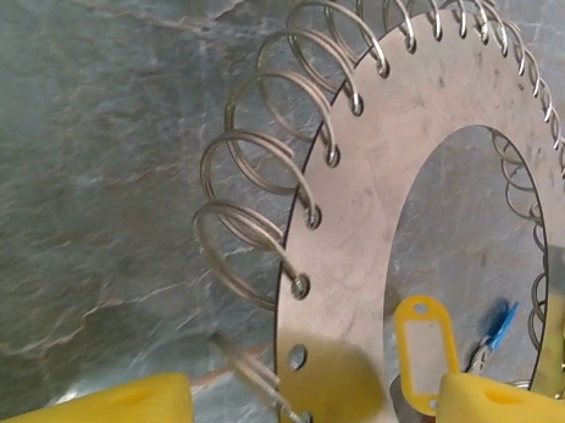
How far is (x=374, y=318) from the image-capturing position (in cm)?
9.2

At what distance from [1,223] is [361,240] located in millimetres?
62

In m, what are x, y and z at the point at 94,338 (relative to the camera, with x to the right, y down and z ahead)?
(-0.037, 0.025, 0.097)

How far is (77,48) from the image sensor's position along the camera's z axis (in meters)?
0.08

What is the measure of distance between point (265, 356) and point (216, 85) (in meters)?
0.08

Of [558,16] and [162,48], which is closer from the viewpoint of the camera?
[162,48]

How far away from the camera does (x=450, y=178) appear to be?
0.21m

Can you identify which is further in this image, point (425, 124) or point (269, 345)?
point (269, 345)

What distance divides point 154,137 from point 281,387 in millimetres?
55

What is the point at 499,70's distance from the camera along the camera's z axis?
12.1cm

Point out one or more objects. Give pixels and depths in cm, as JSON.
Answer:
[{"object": "blue key", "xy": [503, 327], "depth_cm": 31.1}]

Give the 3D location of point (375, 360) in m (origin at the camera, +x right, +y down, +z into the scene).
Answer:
(0.018, 0.029, 0.092)

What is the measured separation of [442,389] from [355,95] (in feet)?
0.19

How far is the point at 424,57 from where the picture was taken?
9.9cm

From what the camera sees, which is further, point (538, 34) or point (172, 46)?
point (538, 34)

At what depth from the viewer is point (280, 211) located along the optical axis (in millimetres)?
131

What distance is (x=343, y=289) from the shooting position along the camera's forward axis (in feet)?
0.28

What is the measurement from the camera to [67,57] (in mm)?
83
